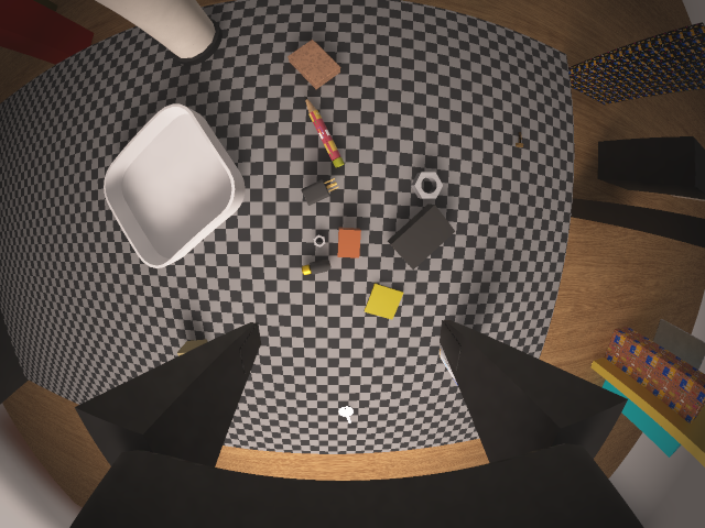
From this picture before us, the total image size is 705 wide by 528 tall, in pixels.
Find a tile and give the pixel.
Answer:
(383, 301)

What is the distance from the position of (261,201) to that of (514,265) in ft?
1.45

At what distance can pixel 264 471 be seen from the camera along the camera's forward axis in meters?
1.43

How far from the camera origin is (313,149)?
389mm

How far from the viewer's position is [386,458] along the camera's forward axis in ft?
4.73

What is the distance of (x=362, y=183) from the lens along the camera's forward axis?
407mm

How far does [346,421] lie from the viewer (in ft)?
1.69

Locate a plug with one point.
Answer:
(316,267)

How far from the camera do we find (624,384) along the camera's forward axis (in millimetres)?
1100

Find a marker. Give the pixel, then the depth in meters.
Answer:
(324, 134), 0.372 meters

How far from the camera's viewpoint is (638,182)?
836 millimetres

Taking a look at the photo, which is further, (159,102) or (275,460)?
(275,460)

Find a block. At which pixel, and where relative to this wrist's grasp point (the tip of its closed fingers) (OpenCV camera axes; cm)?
(348, 242), offset (-0.4, -6.4, 26.8)

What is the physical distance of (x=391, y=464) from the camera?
1466mm

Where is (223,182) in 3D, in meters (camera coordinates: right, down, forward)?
(-0.195, -0.124, 0.387)

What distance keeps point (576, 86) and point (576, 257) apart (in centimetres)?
92.3

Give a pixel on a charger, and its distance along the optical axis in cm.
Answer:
(317, 191), 37.2 cm

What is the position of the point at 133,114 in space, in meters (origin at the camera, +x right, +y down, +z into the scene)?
(-0.379, -0.259, 0.343)

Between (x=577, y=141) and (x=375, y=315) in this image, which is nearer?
(x=375, y=315)

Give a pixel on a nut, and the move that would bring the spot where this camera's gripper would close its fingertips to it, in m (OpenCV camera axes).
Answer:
(318,243), offset (-0.049, -0.064, 0.292)

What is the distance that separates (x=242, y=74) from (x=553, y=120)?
1.801ft

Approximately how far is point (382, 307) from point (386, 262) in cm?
7.4

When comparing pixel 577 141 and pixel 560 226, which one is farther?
pixel 577 141
